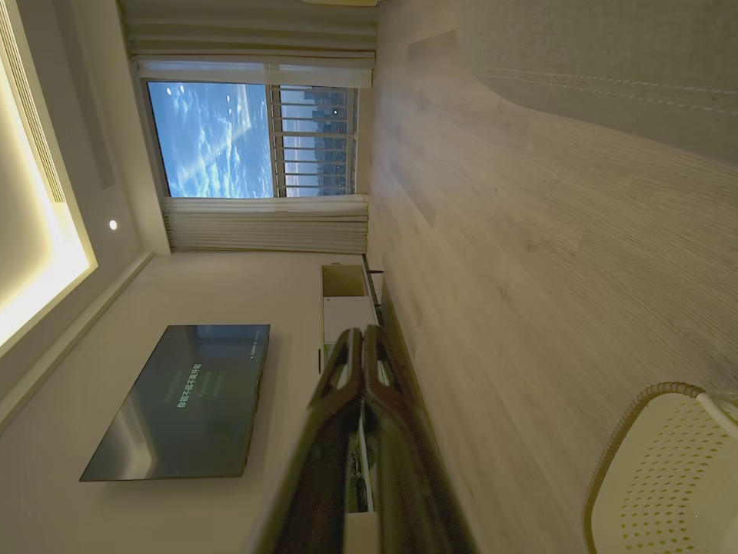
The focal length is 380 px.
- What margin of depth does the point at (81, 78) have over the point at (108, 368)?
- Looks like 0.70 m.
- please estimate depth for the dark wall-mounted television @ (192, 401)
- 2.04 m.
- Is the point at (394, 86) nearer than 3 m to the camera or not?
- Yep
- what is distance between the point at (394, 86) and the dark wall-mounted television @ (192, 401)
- Approximately 2.22 m.
